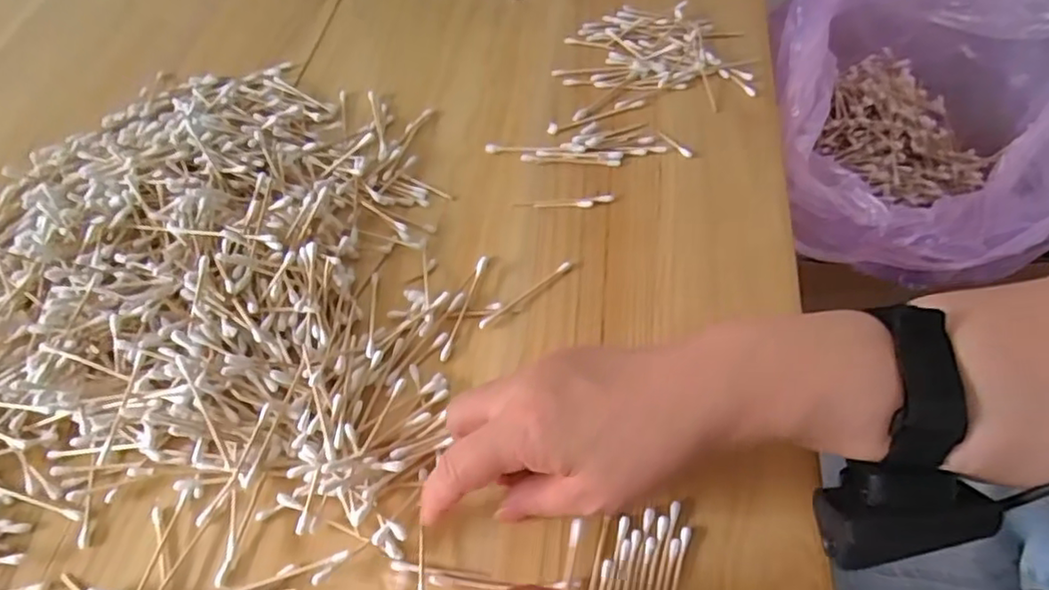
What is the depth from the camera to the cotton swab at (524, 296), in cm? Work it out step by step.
Edges: (478, 323), (573, 262)
Physical span across the view ≈ 7.1 cm
Span in pixels = √((573 - 478)² + (323 - 262)²) = 113 px
Focal length ≈ 640 px
Distance from the camera = focal length · physical span / span in pixels = 640 · 7.1 / 113 = 40.2 cm
